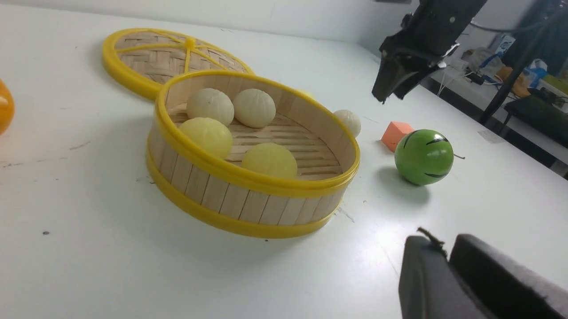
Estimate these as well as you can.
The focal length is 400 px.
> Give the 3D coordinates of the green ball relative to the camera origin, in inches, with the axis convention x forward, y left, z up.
(20.5, -7.0, 0.7)
